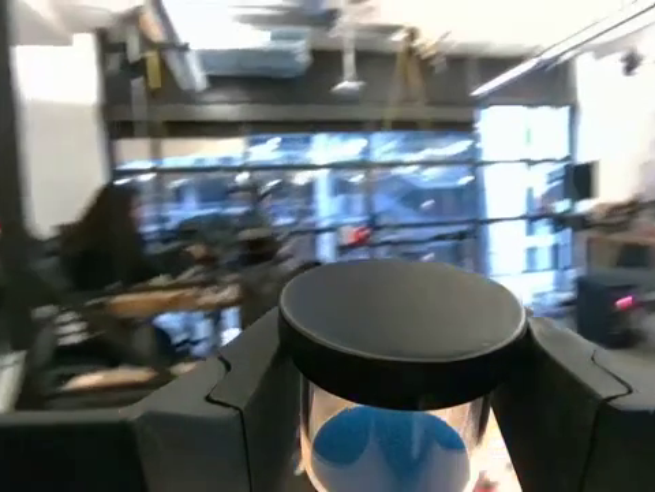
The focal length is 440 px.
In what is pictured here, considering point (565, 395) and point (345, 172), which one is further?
point (345, 172)

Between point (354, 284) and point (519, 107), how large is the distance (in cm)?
496.5

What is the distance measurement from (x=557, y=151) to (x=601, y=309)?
6.590 feet

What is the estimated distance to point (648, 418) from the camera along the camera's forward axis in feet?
0.168

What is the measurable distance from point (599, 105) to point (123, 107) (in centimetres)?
453.6

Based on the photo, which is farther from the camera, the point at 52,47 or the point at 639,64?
the point at 639,64

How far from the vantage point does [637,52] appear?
389.5 centimetres

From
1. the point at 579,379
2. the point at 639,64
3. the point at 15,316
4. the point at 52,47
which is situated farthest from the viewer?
the point at 639,64

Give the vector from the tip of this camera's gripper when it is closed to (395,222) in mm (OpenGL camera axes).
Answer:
(674, 261, -4350)

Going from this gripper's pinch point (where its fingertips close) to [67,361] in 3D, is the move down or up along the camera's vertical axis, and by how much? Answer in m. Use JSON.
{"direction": "down", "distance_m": 0.439}

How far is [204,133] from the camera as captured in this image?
14.259 feet

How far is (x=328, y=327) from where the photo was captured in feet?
0.276

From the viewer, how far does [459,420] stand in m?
0.080

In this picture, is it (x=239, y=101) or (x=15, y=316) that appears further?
(x=239, y=101)

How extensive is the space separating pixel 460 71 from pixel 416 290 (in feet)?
16.040

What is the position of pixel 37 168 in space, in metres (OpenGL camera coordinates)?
(-2.183, 0.583, -3.455)

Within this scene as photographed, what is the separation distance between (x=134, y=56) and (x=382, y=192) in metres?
2.500

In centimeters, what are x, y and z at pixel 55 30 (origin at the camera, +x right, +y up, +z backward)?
(-214.6, 170.1, -359.0)

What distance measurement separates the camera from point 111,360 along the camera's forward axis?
1801 millimetres

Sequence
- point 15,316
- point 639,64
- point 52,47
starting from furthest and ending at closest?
point 639,64 → point 52,47 → point 15,316

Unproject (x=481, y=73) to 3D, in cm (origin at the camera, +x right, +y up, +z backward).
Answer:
(159.1, 178.5, -443.7)

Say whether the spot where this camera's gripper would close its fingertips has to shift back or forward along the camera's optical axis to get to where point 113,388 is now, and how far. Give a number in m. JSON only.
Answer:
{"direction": "forward", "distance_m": 0.654}

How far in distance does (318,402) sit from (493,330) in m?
0.036

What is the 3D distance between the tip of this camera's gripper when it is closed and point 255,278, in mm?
499

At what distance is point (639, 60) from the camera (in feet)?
12.712

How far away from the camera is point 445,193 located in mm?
4475

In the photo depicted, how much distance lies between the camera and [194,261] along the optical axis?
1948mm
